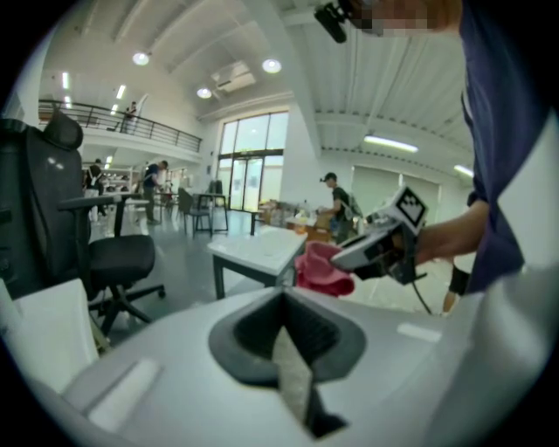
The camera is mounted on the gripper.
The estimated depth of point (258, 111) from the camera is 4.29 m.
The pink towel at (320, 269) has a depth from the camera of 0.18 m.
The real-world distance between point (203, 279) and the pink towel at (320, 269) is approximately 1.19 m.
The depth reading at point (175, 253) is 1.32 m.
